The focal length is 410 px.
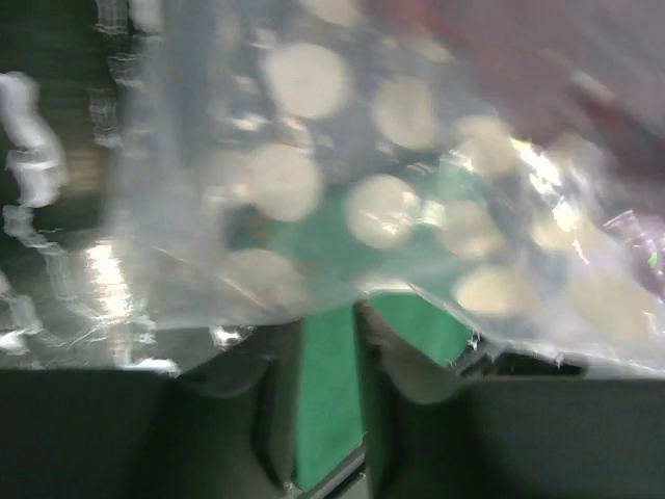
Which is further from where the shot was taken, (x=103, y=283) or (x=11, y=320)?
(x=103, y=283)

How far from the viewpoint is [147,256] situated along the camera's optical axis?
20.5 cm

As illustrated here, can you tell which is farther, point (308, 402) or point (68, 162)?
point (308, 402)

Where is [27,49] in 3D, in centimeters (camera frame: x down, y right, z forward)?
(-8.1, -12.2, 15.9)

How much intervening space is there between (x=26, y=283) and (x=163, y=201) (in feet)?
0.224

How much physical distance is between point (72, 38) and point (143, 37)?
3.0 centimetres

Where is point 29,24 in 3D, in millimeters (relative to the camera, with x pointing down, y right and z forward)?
(-90, -120, 158)

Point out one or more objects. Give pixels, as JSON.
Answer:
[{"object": "bag", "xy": [363, 157]}]

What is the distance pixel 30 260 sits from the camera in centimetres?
17.5

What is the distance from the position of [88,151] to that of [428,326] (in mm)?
321

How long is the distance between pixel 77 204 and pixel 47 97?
0.046 m

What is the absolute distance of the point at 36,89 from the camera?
0.164m

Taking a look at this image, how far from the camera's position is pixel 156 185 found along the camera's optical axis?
19.9cm

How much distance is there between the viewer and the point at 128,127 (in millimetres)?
191

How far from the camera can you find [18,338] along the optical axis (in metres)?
0.178

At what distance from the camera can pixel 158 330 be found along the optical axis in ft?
0.733

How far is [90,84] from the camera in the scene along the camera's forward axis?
0.579 ft
